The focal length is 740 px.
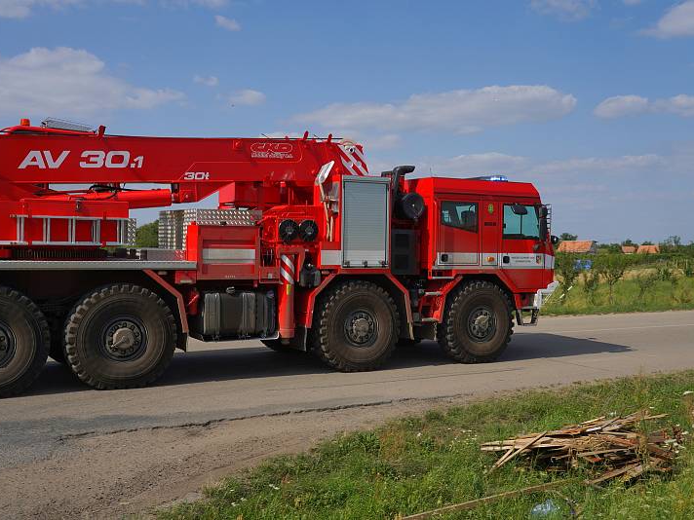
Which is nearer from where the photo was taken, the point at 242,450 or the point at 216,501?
the point at 216,501

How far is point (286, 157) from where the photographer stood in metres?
11.2

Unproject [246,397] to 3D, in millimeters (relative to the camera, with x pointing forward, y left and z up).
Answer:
(8995, 1230, -1681)

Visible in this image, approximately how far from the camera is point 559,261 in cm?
2619

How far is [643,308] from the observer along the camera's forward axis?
22833 millimetres

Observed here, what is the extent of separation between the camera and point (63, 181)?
984 cm

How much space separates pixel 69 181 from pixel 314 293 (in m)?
3.66

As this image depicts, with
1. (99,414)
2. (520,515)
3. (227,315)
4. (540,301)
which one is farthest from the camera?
(540,301)

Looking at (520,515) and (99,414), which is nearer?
(520,515)

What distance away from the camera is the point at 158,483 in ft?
18.8

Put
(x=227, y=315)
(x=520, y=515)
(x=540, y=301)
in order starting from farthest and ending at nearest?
(x=540, y=301) → (x=227, y=315) → (x=520, y=515)

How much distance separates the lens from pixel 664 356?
508 inches

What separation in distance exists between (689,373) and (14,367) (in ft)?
30.0

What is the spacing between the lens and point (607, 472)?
579cm

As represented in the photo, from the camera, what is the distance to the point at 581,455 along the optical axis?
5828 millimetres

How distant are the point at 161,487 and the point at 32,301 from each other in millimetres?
4406

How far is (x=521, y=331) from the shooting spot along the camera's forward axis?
16.6 metres

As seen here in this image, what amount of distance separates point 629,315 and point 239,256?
14530 millimetres

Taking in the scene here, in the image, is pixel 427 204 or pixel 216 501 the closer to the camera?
pixel 216 501

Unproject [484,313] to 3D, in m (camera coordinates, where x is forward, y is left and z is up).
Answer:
(11.87, -2.22, -0.85)

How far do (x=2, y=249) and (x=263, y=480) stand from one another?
523 cm

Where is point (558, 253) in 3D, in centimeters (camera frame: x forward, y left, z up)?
(3053, -872, 26)

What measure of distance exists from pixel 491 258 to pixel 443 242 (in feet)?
3.26
